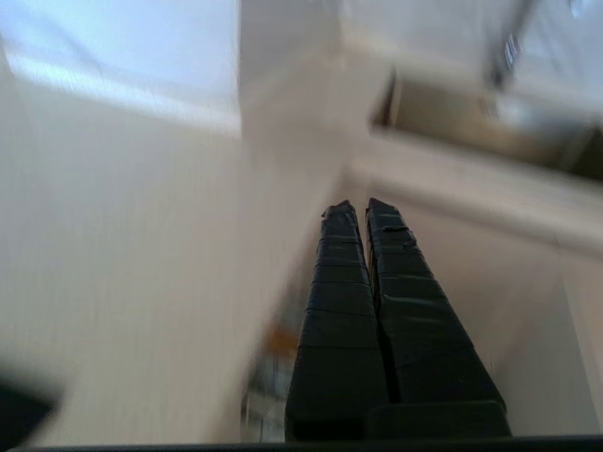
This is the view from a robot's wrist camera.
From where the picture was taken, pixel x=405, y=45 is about 42.6 inches away.
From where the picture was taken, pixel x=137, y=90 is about 25.0 inches away.
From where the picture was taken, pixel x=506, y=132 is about 39.6 inches away.
